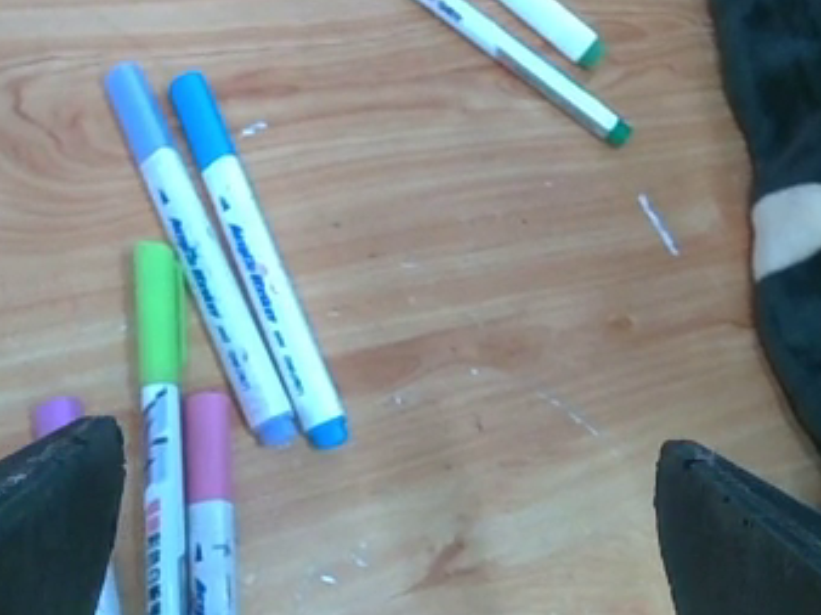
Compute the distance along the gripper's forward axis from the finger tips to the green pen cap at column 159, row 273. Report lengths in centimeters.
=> Around 10.2 cm
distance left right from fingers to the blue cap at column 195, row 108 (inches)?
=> 2.5 in to the left
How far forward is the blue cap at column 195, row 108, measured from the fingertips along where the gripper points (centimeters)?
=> Around 15.7 cm
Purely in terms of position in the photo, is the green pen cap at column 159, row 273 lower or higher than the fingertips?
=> Higher
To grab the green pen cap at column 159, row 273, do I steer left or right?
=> Left
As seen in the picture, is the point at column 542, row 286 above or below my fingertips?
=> Above
